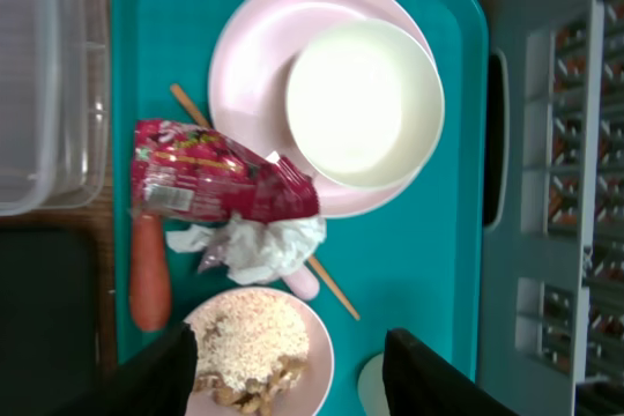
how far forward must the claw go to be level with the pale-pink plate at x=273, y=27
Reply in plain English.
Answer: The forward distance from the fingertips along the tool axis to the pale-pink plate at x=273, y=27 is 246 mm.
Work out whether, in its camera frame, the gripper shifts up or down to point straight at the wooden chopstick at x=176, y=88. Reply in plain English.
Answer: As shown by the wrist cam, the gripper reaches the wooden chopstick at x=176, y=88 in aim by moving up.
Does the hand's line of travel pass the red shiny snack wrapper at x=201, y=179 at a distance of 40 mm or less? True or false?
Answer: False
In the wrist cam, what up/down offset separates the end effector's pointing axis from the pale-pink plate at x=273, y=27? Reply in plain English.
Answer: The up/down move of the end effector in its own frame that lines it up with the pale-pink plate at x=273, y=27 is 71 mm up.
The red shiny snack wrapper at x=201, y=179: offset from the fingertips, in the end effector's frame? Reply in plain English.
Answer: The fingertips will meet the red shiny snack wrapper at x=201, y=179 after a gripper-frame move of 64 mm left, 27 mm down and 181 mm forward.
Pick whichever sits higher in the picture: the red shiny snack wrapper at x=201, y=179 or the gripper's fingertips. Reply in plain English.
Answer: The red shiny snack wrapper at x=201, y=179 is higher in the picture.
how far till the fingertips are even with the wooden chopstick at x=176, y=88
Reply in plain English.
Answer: The approach depth from the fingertips to the wooden chopstick at x=176, y=88 is about 220 mm.
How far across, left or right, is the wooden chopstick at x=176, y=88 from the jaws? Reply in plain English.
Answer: The horizontal offset in the image from the tool tip to the wooden chopstick at x=176, y=88 is 86 mm left.
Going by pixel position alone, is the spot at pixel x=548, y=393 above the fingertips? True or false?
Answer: False.
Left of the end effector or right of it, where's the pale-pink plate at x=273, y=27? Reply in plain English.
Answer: In the photo, the pale-pink plate at x=273, y=27 is found to the left of the gripper.
